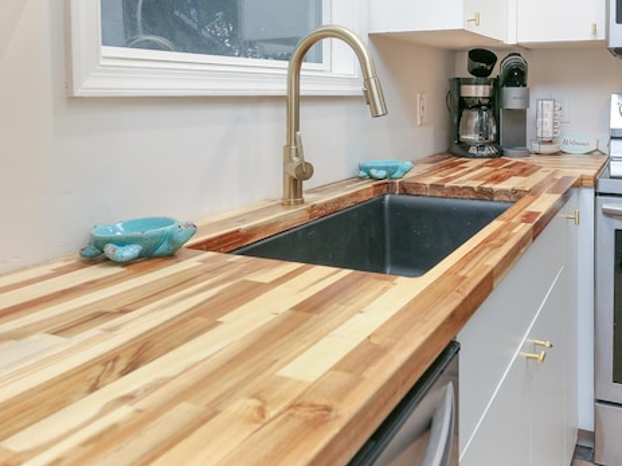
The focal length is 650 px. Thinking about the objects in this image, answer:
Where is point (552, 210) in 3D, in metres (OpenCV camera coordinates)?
(0.54, -0.05, 1.43)

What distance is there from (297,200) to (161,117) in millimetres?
374

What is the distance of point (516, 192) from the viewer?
1.60 metres

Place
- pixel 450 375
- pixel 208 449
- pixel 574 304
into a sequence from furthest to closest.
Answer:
pixel 574 304 > pixel 450 375 > pixel 208 449

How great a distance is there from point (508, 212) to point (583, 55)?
1473 mm

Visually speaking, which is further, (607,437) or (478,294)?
(607,437)

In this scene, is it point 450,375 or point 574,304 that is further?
point 574,304

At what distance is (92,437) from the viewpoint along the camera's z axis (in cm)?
49

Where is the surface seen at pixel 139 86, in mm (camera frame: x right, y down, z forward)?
(-286, -245, 1102)

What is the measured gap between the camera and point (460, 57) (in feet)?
8.86

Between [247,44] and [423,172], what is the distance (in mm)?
695

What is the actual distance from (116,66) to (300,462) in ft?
2.63

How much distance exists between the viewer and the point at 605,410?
1999mm

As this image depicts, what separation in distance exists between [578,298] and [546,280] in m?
0.60

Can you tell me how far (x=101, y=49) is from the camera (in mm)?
1054

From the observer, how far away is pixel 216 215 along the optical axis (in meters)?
1.34

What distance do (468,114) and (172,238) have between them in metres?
1.64

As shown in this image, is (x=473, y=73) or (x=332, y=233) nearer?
(x=332, y=233)

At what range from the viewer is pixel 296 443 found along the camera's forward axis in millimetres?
469

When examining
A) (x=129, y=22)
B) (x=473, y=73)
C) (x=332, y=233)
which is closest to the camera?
(x=129, y=22)

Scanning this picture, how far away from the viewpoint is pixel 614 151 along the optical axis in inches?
89.9

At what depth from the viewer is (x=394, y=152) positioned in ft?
7.05

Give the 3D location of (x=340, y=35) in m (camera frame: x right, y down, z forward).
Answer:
(0.06, -0.41, 1.34)
